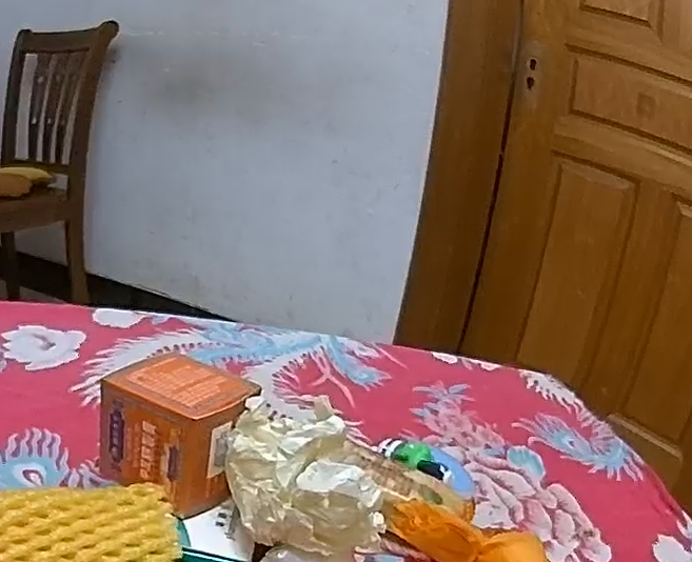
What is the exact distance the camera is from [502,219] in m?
1.65

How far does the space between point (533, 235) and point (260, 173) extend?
69.5 centimetres

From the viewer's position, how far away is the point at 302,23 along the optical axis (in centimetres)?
152.1

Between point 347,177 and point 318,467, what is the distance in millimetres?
1375

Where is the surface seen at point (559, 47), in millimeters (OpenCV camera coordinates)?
(562, -607, 1517)

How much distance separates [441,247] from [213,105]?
2.287 ft

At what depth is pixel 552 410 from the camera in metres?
0.49

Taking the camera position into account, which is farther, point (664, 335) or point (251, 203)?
point (251, 203)

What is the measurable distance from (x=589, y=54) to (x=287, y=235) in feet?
3.01

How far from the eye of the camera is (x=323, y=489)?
0.20 metres

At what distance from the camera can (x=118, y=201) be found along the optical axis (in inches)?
73.22

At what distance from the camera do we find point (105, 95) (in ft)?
5.96

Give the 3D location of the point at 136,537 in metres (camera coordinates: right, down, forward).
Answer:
(-0.069, 0.086, 0.198)

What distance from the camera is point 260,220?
1.67 metres

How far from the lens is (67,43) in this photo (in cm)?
171.8

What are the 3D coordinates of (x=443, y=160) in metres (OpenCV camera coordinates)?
(0.223, -0.270, 1.416)

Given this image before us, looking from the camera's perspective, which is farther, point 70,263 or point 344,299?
point 70,263

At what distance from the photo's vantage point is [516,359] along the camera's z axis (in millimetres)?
1673

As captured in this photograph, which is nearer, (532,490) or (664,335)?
(532,490)

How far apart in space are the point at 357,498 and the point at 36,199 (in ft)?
5.34

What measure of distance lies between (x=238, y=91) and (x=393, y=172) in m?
0.46

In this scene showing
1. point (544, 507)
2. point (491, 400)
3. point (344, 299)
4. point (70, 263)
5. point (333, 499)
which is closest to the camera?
point (333, 499)

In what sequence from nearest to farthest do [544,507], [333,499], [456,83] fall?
1. [333,499]
2. [544,507]
3. [456,83]
